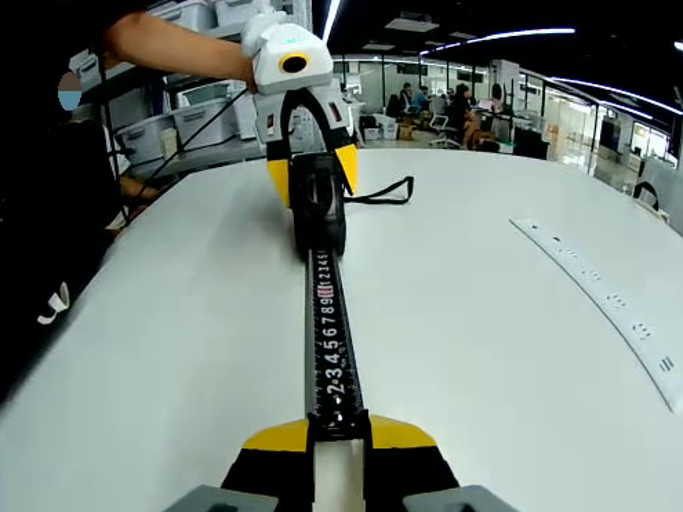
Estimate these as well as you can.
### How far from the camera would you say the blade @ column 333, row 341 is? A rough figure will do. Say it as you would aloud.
Sixteen centimetres.

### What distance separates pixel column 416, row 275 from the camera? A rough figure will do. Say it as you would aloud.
Twenty-three centimetres.

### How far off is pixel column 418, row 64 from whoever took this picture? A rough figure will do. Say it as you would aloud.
Four hundred ninety-five centimetres.

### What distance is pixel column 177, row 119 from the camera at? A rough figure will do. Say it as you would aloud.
One hundred twenty centimetres.

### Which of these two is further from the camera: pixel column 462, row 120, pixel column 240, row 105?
Pixel column 462, row 120.

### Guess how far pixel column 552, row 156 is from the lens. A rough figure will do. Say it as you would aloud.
Four hundred twenty-four centimetres.

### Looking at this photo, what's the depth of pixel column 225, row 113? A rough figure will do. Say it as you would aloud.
One hundred twenty-seven centimetres.

